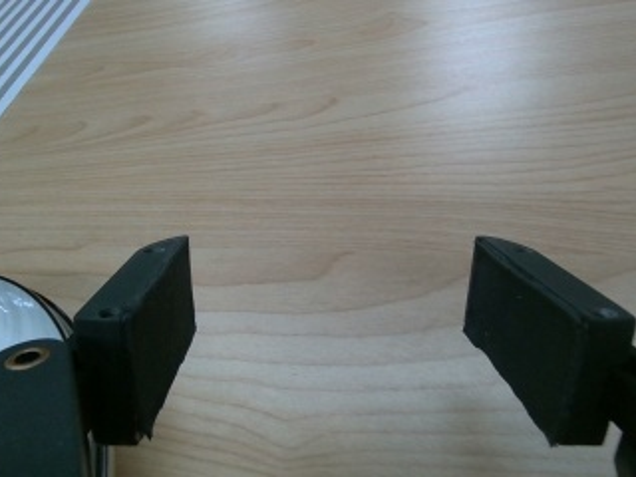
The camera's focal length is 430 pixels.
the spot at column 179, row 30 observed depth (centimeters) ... 31.7
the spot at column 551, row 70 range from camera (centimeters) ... 21.1
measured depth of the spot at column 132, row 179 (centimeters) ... 23.4
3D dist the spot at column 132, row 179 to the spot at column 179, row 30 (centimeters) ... 14.9
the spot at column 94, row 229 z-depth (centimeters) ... 21.8
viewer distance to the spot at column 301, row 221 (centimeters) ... 19.3
